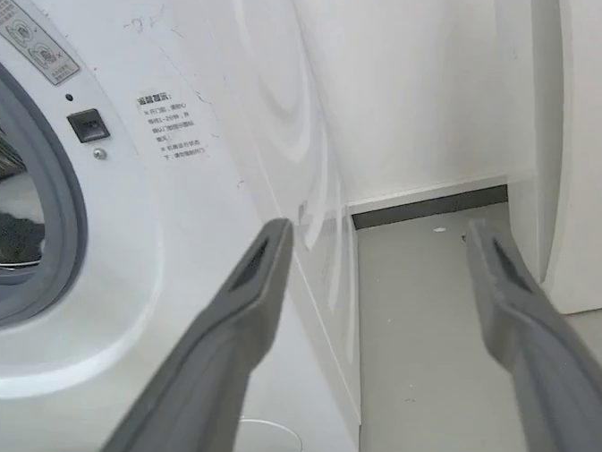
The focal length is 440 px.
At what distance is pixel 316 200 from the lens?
1.906 feet

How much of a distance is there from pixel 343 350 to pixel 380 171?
44.5cm

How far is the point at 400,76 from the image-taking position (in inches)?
30.37

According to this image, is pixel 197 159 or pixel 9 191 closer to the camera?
pixel 197 159

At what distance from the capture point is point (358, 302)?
763 mm

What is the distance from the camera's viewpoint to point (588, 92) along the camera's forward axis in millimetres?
401

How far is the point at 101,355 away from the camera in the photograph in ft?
1.546

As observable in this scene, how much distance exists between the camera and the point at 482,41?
712 mm

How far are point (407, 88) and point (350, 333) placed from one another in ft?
1.480

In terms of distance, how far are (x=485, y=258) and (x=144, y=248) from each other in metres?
0.346

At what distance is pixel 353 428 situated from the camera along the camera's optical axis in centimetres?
52.0

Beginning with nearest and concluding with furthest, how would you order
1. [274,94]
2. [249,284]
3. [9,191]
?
[249,284] → [274,94] → [9,191]

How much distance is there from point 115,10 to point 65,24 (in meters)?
0.033

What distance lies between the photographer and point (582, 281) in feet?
1.822

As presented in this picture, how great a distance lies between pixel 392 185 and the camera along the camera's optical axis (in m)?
0.903

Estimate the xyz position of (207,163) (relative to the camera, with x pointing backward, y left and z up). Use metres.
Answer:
(-0.321, 0.065, 0.045)

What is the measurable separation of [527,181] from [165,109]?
0.476m

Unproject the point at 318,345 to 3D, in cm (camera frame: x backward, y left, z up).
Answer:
(-44.8, -1.8, -11.9)

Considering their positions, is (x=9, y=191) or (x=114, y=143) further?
(x=9, y=191)

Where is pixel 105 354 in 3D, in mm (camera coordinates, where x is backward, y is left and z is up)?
(-467, 189, -125)

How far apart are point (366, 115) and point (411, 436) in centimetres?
55.1

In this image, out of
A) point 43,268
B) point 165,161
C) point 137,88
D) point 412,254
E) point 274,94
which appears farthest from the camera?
point 412,254
